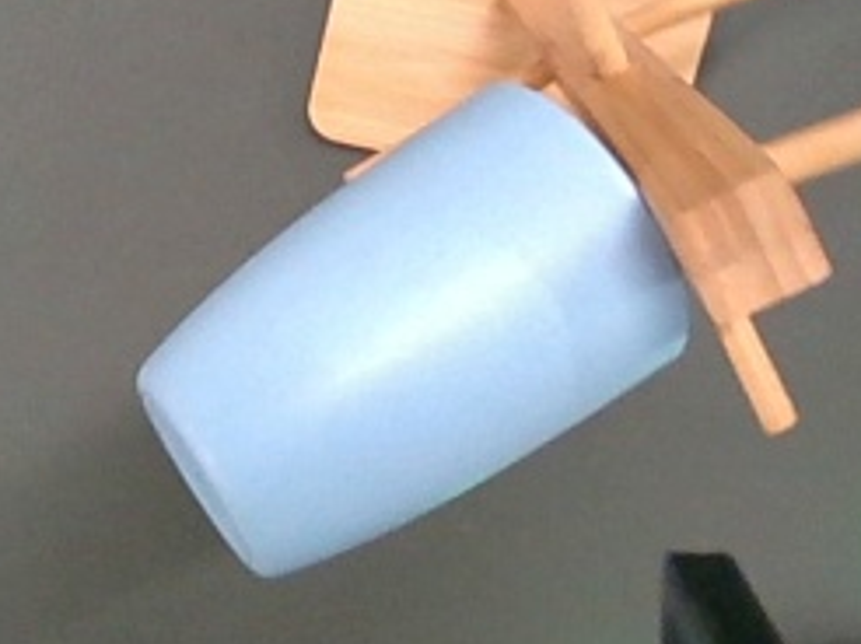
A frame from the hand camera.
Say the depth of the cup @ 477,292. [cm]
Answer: It's about 27.9 cm away.
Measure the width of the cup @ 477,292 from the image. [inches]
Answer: Probably around 2.7 in.
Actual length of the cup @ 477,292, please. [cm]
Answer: It measures roughly 10.9 cm.
